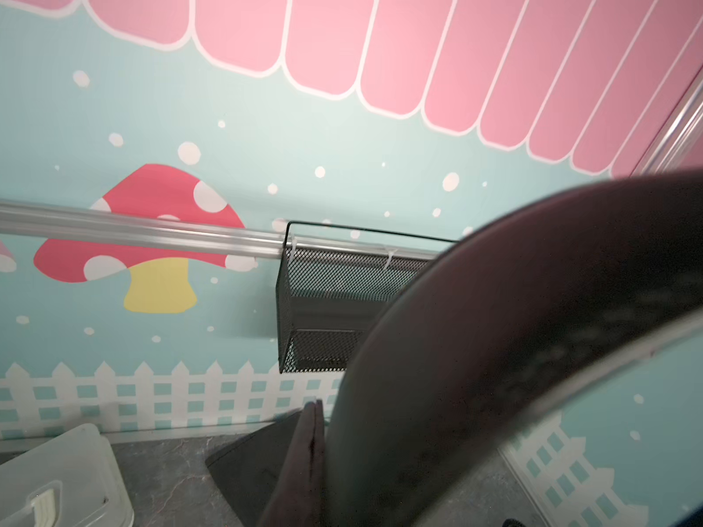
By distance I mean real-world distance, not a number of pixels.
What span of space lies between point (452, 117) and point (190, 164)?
383 millimetres

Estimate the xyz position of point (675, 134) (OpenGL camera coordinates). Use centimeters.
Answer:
(56.1, 21.1, -55.7)

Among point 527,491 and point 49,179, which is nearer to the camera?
point 49,179

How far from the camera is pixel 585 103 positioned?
1.645ft

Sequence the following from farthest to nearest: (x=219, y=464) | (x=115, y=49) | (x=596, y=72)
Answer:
1. (x=219, y=464)
2. (x=596, y=72)
3. (x=115, y=49)

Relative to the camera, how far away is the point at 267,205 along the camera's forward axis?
437 millimetres

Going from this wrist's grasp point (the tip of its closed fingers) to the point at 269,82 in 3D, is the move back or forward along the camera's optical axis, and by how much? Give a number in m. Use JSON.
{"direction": "forward", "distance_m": 0.266}

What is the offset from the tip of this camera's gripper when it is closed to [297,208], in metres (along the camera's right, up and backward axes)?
(-0.077, 0.129, -0.357)

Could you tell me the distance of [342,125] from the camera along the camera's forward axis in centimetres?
41.3

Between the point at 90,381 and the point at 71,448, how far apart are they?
12.0 cm

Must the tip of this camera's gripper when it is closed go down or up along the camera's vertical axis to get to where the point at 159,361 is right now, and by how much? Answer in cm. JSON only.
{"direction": "down", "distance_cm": 11.7}

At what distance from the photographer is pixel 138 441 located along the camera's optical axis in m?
0.542

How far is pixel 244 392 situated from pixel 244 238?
0.331 meters

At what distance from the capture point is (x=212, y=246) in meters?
0.426

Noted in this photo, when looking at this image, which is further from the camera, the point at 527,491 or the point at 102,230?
the point at 527,491

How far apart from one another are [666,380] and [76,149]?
976mm

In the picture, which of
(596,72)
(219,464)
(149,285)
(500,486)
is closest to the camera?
(149,285)

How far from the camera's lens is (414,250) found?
0.542 m

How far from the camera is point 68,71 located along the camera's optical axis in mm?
299

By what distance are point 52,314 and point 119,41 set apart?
382 millimetres

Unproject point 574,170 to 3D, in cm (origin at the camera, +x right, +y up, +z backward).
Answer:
(39.7, 15.7, -56.2)

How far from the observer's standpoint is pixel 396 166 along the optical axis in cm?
46.4

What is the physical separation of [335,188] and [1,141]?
0.412 m

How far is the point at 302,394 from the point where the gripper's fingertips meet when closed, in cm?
60.4

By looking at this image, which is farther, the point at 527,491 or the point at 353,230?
the point at 527,491

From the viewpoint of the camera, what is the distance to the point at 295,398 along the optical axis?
64.6cm

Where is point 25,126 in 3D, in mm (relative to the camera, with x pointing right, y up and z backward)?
(-380, 150, -309)
